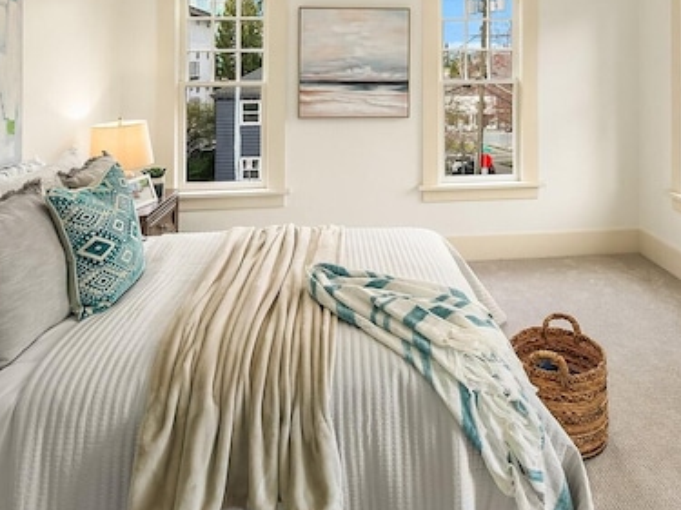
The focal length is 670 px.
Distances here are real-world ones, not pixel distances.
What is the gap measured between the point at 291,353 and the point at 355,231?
1507 millimetres

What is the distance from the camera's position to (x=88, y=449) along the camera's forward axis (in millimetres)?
1647

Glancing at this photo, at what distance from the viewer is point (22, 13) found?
11.2 ft

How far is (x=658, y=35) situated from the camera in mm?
4709

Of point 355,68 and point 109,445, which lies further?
point 355,68

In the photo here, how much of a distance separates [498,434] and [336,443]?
401mm

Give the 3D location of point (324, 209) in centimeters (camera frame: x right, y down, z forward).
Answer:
(-12, -35, 519)

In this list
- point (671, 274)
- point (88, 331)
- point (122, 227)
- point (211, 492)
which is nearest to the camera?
point (211, 492)

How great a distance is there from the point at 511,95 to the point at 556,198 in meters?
0.91

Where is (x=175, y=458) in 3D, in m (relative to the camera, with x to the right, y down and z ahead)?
(-0.38, 0.47, 1.61)

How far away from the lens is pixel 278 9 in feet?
16.2

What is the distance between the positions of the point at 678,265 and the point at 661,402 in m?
2.15

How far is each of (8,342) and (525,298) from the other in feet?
10.5

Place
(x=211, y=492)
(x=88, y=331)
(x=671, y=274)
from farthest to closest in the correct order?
(x=671, y=274)
(x=88, y=331)
(x=211, y=492)

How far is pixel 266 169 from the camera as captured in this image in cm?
519

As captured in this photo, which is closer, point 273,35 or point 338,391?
point 338,391

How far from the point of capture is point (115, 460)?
5.41 ft

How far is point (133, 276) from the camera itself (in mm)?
2414

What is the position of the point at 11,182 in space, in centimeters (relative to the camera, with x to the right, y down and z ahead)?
(-126, -28, 271)

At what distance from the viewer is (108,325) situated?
205 cm

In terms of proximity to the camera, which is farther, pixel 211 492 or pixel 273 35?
pixel 273 35

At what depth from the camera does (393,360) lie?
173 centimetres

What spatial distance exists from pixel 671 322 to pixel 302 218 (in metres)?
2.74
